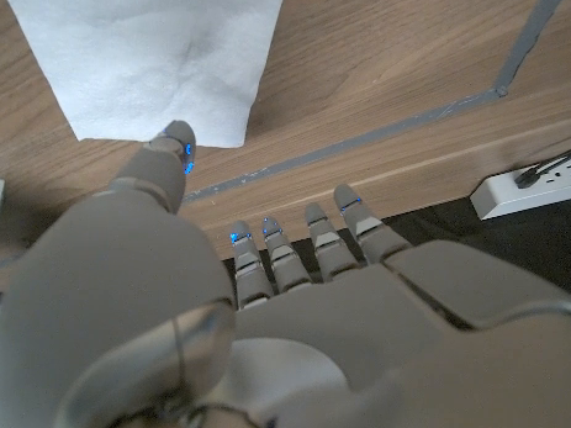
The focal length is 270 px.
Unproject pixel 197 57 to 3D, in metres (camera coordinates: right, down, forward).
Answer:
(-0.060, -0.097, 0.184)

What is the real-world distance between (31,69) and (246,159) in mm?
185

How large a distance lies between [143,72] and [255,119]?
0.325 feet

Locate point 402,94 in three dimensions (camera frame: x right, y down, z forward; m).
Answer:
(0.104, -0.099, 0.262)

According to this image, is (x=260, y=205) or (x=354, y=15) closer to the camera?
(x=354, y=15)

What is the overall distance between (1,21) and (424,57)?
28.7cm

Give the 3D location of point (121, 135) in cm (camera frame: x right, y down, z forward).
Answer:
(-14.7, -6.5, 23.4)

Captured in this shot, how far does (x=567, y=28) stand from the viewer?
23.8 cm

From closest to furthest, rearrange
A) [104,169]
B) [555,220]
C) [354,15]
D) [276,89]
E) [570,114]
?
[354,15] → [276,89] → [104,169] → [570,114] → [555,220]

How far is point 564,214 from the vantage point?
0.461 m

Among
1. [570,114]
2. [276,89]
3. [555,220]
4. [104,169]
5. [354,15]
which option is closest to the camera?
[354,15]

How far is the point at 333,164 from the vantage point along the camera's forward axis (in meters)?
0.343

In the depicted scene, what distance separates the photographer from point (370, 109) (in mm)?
271

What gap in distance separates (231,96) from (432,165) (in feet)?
0.965

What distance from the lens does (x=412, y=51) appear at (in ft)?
0.738

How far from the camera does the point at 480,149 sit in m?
0.374

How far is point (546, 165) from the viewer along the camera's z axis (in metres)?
0.405

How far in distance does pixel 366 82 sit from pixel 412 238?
34.0 centimetres

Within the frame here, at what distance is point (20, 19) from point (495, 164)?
52.4 cm

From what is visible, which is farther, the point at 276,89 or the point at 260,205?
the point at 260,205

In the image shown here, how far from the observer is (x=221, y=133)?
0.824ft

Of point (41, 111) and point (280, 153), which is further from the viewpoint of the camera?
point (280, 153)

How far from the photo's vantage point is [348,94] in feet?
0.818
